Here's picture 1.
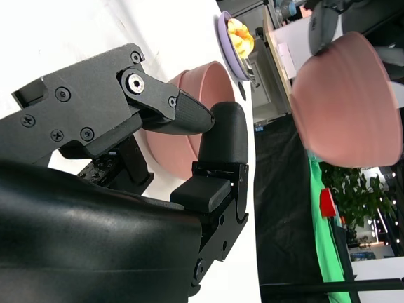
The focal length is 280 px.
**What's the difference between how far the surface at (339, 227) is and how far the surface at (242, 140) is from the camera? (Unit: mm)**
1058

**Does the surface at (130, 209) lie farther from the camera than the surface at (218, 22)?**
No.

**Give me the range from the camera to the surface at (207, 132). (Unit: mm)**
136

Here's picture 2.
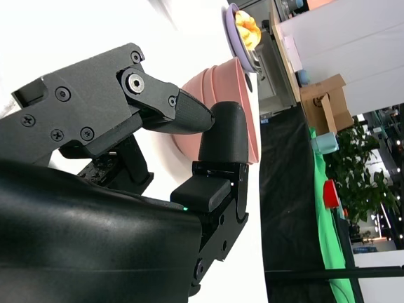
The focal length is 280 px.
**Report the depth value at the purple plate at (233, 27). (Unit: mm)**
654

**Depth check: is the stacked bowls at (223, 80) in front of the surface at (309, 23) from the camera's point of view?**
Yes.

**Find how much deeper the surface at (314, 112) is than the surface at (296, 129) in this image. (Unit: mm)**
830

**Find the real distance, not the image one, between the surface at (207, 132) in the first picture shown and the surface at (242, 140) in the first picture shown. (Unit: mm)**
17

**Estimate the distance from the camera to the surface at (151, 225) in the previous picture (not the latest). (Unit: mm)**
68

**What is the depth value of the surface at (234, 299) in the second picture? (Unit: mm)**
351

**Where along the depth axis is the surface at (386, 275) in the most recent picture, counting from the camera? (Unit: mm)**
667

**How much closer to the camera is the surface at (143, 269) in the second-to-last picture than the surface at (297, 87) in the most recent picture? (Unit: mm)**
1827

